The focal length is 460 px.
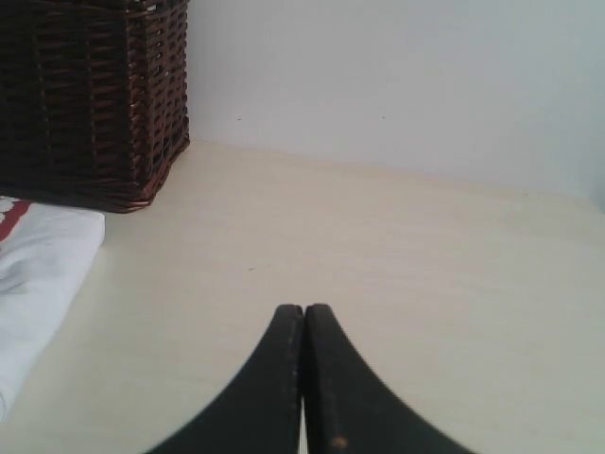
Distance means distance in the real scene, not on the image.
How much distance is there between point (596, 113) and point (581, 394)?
0.417 meters

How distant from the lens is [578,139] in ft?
2.115

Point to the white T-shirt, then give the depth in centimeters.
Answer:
[38,274], 33.2 centimeters

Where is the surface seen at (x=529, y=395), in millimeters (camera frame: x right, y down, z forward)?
(170, 138, 350)

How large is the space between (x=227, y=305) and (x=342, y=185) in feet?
0.914

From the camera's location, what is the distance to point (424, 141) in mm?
668

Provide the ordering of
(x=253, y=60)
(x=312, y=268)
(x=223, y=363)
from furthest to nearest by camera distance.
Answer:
1. (x=253, y=60)
2. (x=312, y=268)
3. (x=223, y=363)

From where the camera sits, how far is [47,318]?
31.4 centimetres

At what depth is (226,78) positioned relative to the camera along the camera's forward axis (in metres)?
0.644

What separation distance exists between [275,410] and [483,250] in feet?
1.625

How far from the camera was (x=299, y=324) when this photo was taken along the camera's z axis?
0.336ft

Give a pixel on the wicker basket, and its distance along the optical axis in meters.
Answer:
(89, 96), 0.437 meters

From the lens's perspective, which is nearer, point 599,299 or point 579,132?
point 599,299

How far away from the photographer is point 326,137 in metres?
0.678

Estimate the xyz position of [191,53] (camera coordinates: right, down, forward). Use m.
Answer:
(-0.147, -0.211, 0.630)

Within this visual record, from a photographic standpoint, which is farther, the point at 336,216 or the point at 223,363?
the point at 336,216

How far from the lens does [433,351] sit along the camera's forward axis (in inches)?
14.82

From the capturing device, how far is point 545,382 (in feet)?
1.195

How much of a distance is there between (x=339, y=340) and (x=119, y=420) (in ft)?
0.825
